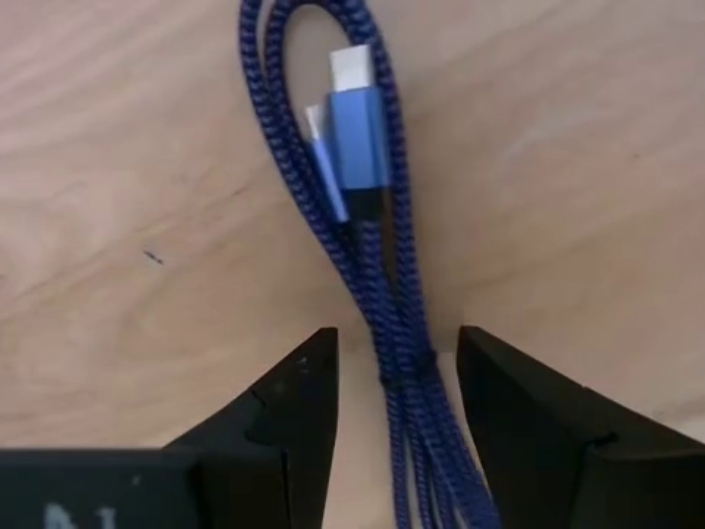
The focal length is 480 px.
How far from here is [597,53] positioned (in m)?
0.101

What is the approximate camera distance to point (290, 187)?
10.2 centimetres

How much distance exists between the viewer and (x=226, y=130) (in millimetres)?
107

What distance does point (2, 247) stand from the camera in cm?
11.6

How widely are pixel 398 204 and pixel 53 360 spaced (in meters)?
0.098

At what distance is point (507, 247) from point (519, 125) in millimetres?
28

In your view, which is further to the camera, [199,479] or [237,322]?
[237,322]

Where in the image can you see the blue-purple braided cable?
(369, 252)

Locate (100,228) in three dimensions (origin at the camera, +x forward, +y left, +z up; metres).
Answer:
(0.114, 0.061, 0.009)

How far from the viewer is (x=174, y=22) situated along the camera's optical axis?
0.335ft

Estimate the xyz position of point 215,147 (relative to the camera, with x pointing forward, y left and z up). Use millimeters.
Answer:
(108, 31, 27)

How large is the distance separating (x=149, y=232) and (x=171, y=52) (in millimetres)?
41

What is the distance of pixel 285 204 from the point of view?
0.110m

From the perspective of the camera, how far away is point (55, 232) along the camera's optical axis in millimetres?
115

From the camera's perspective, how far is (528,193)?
10.9 centimetres

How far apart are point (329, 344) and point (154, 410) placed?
0.063m

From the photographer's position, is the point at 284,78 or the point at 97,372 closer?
the point at 284,78

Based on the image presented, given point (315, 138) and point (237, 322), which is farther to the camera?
point (237, 322)
